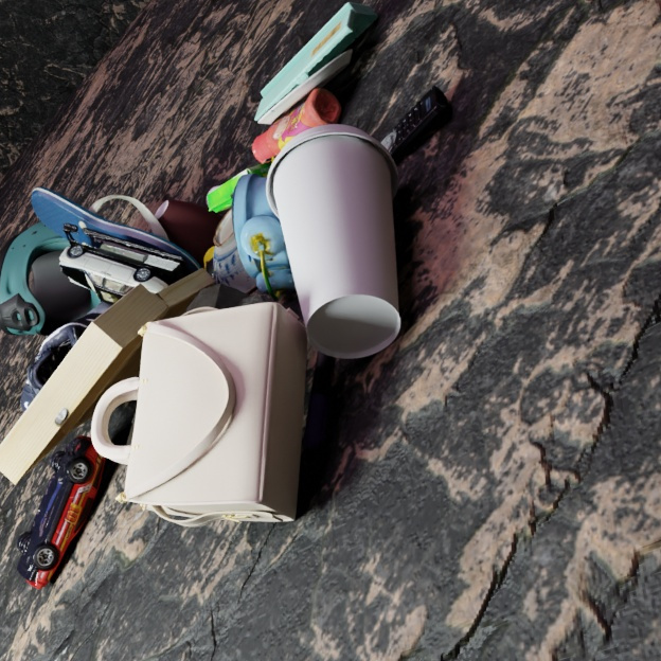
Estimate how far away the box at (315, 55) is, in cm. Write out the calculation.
Edges: (371, 7), (258, 123)
Physical span across the view: about 22.1 cm
Span in the image = sqrt((371 - 258)^2 + (123 - 7)^2) = 162 px
Focal length: about 970 px
Distance = focal length * physical span / span in the image = 970 * 22.1 / 162 = 132.3 cm
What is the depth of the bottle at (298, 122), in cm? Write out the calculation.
Edges: (252, 150), (338, 99)
Physical span across the view: about 13.2 cm
Span in the image = sqrt((338 - 252)^2 + (150 - 99)^2) = 100 px
Distance = focal length * physical span / span in the image = 970 * 13.2 / 100 = 128.0 cm
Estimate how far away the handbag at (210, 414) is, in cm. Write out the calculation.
Edges: (198, 310), (198, 526)
Physical span across the view: about 19.3 cm
Span in the image = 526 - 310 = 216 px
Distance = focal length * physical span / span in the image = 970 * 19.3 / 216 = 86.7 cm
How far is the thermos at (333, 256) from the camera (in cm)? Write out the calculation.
Edges: (330, 125), (338, 359)
Physical span across the view: about 22.0 cm
Span in the image = sqrt((338 - 330)^2 + (359 - 125)^2) = 234 px
Distance = focal length * physical span / span in the image = 970 * 22.0 / 234 = 91.2 cm
